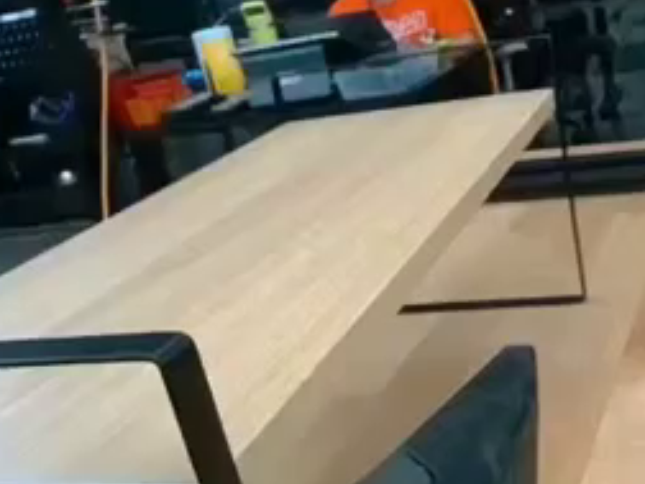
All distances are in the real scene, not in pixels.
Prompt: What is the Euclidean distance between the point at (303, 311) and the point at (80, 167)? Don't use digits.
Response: eight feet

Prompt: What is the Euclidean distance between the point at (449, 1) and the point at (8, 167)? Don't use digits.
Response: five feet

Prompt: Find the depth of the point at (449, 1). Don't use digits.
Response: eight feet

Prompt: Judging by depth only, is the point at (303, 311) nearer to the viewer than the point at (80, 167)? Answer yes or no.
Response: yes

